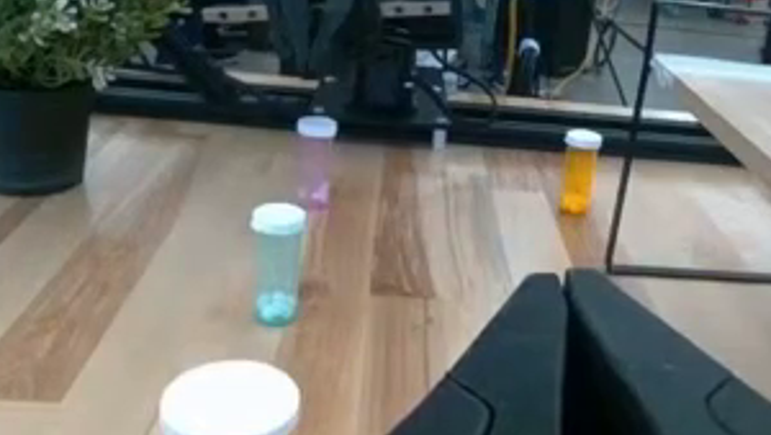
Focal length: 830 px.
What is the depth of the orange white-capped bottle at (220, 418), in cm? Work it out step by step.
True size ≈ 4.5 cm
Edges: (158, 418), (299, 418)
Size in pixels = 299 - 158 = 141 px
Depth = focal length · true size / size in pixels = 830 · 4.5 / 141 = 26.5 cm
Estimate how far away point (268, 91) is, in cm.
79.2
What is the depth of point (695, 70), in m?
0.472
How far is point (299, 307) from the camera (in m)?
0.464
